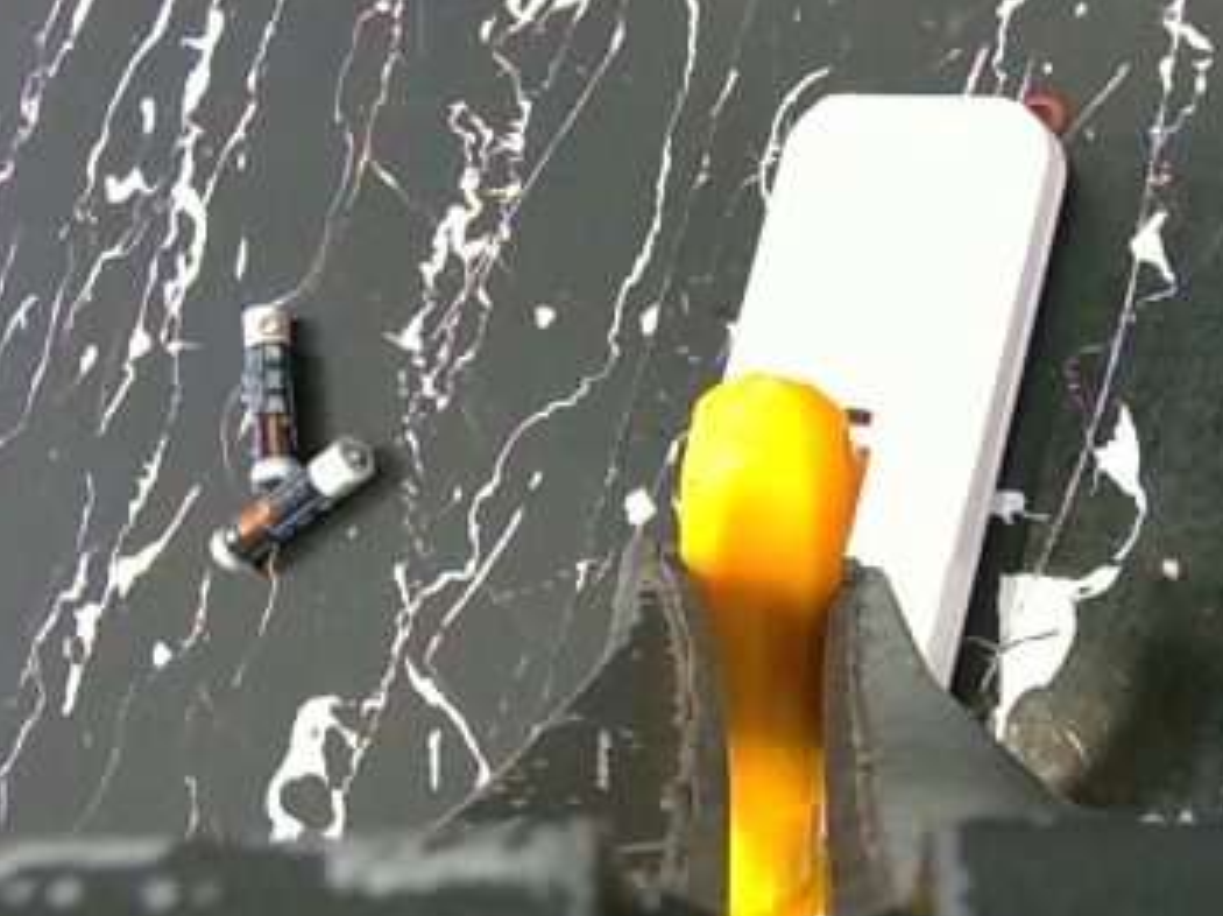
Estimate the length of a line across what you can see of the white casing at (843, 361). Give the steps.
Real span ≈ 4.8 cm
Opposite edges: (736, 336), (1016, 401)
Span in pixels = √((1016 - 736)² + (401 - 336)²) = 287 px
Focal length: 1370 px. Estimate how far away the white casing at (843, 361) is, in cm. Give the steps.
Distance from the camera = focal length · real span / span in pixels = 1370 · 4.8 / 287 = 22.9 cm
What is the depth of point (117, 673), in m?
0.317
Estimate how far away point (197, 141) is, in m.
0.351
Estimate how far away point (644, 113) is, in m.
0.275
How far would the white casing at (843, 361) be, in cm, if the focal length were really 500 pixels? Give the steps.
Distance from the camera = focal length · real span / span in pixels = 500 · 4.8 / 287 = 8.4 cm
